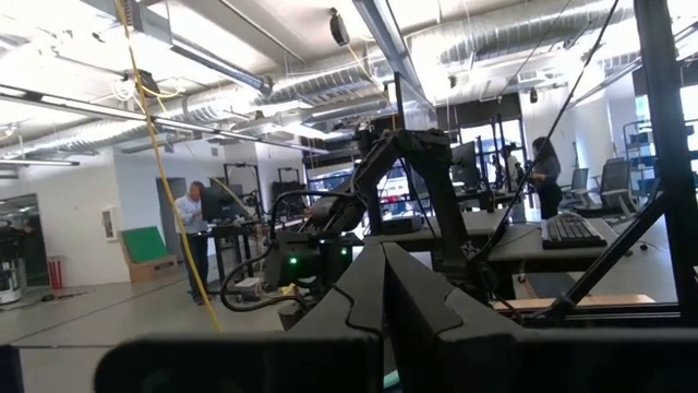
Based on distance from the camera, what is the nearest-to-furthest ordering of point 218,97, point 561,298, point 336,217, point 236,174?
point 336,217
point 561,298
point 218,97
point 236,174

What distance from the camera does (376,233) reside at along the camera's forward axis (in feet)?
4.45

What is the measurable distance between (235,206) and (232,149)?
144.5 centimetres

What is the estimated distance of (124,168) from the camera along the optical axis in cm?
594.6

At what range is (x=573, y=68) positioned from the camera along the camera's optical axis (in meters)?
4.73

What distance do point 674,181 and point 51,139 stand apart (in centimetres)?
685.4

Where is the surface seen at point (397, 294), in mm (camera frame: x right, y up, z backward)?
(11, -22, -83)

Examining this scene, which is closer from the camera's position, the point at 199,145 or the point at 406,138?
the point at 406,138

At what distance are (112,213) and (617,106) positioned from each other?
25.591 ft

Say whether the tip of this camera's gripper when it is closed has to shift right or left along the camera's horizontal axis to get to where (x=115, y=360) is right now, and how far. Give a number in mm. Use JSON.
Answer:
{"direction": "left", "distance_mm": 33}

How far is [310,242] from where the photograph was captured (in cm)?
51.5

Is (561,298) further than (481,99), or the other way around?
(481,99)

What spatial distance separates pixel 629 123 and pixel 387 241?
5018mm

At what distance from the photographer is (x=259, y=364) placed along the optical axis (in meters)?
0.03

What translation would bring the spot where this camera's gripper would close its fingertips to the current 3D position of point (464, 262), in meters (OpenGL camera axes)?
(0.210, -0.104, -0.582)

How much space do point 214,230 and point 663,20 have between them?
15.132 feet

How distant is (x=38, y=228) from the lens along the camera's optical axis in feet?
19.21

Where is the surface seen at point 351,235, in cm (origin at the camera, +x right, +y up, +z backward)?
(0.0, -5.5, -55.5)

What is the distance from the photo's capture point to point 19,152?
5302 millimetres

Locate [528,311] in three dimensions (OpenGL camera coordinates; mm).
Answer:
(369, -233, -732)

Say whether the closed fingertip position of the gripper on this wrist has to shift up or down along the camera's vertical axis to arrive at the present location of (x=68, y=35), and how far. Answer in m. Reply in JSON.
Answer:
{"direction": "up", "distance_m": 1.371}

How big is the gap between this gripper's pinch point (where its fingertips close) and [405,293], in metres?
0.03

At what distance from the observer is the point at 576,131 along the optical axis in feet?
16.04

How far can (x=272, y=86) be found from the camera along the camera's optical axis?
173.65 inches

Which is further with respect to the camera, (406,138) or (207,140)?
(207,140)

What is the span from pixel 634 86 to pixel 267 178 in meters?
5.31

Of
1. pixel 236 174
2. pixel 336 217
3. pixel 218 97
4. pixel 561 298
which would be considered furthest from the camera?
pixel 236 174
